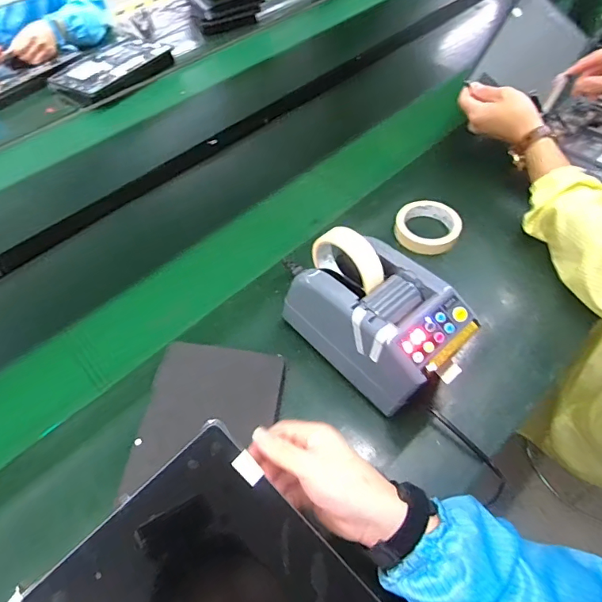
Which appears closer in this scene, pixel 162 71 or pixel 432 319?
pixel 432 319

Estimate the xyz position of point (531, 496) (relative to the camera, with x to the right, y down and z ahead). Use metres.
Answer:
(0.602, 0.509, 1.161)

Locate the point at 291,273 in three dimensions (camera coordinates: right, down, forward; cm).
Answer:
(-1.4, -3.8, 61.2)

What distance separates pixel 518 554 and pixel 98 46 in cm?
137.7

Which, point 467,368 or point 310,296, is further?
point 467,368

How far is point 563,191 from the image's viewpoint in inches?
24.67

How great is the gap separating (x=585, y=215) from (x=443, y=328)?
0.318m

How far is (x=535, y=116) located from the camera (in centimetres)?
67.6

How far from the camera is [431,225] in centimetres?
73.4

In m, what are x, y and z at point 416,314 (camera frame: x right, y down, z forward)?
(0.121, 0.014, 0.467)

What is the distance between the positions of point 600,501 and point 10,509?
1.276m

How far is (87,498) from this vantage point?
1.652ft

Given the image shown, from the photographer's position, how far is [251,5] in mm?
1191

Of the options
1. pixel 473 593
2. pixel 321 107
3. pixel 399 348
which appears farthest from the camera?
pixel 321 107

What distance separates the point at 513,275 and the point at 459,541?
445mm

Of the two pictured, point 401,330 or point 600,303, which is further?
point 600,303

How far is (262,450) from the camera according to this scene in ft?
1.249

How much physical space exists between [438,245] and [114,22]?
45.25 inches

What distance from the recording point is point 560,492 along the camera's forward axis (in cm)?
114.7

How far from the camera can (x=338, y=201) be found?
0.755m

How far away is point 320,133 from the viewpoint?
93.5 cm

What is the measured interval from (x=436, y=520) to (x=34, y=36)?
51.23 inches

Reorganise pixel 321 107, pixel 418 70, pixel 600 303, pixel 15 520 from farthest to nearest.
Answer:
pixel 418 70 → pixel 321 107 → pixel 600 303 → pixel 15 520
